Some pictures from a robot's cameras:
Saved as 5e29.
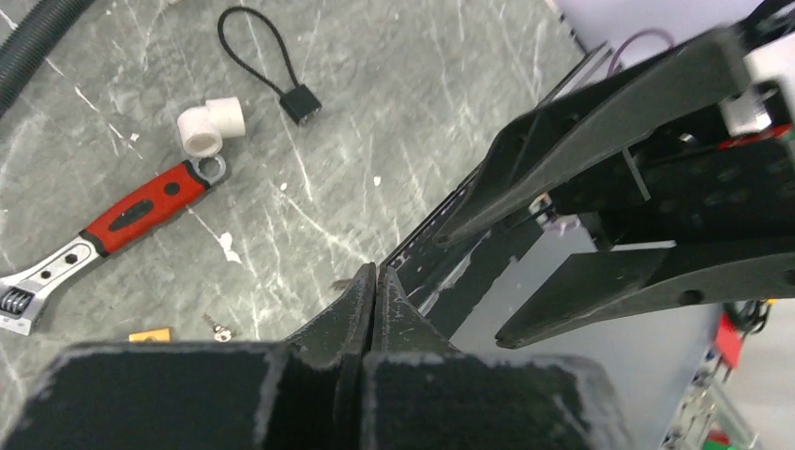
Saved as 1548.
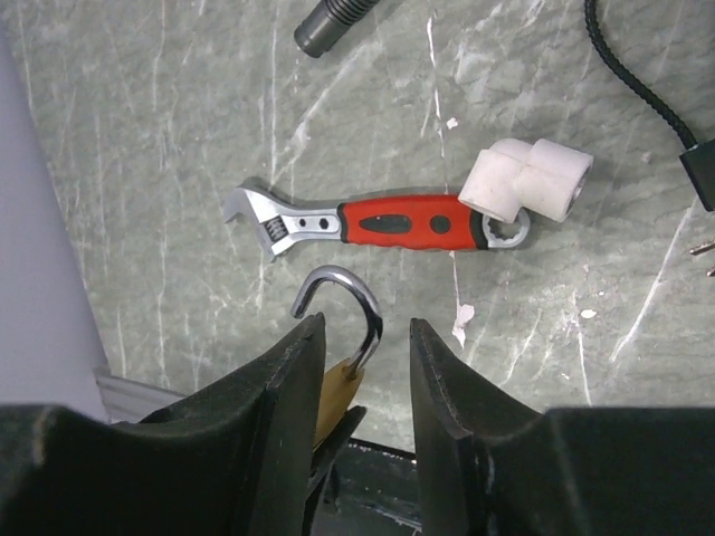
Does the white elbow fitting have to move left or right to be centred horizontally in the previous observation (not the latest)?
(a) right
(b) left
a
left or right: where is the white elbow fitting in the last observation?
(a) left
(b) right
b
